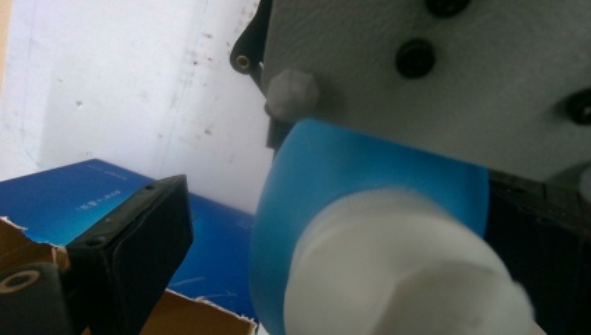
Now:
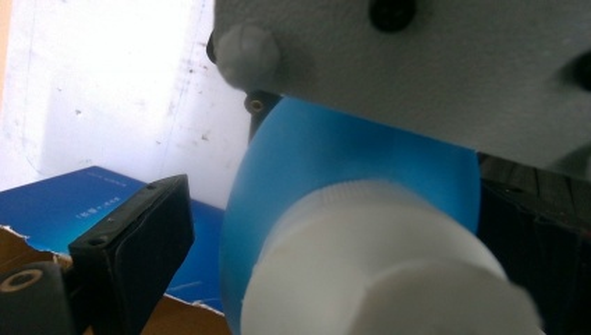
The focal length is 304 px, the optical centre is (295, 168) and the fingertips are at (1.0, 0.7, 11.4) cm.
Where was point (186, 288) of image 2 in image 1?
[188, 283]
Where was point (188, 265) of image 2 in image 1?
[190, 261]
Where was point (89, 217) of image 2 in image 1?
[89, 210]
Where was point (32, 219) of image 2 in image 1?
[30, 211]
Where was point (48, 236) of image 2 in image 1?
[46, 228]
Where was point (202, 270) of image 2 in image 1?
[205, 265]
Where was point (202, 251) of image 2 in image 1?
[205, 247]
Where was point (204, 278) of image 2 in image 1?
[206, 274]
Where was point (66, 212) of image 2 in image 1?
[65, 205]
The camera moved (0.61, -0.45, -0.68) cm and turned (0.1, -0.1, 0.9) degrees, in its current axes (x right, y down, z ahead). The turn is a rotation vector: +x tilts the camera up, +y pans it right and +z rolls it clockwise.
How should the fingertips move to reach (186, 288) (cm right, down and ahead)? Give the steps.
Match in image 1: (188, 283)
Lens distortion: small
Corrected for the turn = (188, 283) rotated by (-0.1, 0.1, -0.9) degrees = (190, 285)
Parallax in x = 190 - 186 = 4 px, too small to triangulate
Estimated depth ≈ 22.9 cm
Right of the camera = (x - centre x) × depth / focal length = (186 - 295) × 22.9 / 304 = -8.2 cm
Down from the camera = (y - centre y) × depth / focal length = (288 - 168) × 22.9 / 304 = 9.0 cm
From the fingertips = (right, down, depth) - fingertips = (-8.2, 9.0, 22.9) - (1.0, 0.7, 11.4) = (-9.2, 8.3, 11.5) cm
Between the fingers? no
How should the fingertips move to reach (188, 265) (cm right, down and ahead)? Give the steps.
Match in image 1: (190, 261)
Lens distortion: small
Corrected for the turn = (190, 261) rotated by (-0.1, 0.1, -0.9) degrees = (192, 263)
Parallax in x = 192 - 188 = 4 px, too small to triangulate
Estimated depth ≈ 25.3 cm
Right of the camera ≈ -9.0 cm
Down from the camera ≈ 8.2 cm
From the fingertips = (right, down, depth) - fingertips = (-9.0, 8.2, 25.3) - (1.0, 0.7, 11.4) = (-10.0, 7.5, 13.9) cm
Between the fingers? no
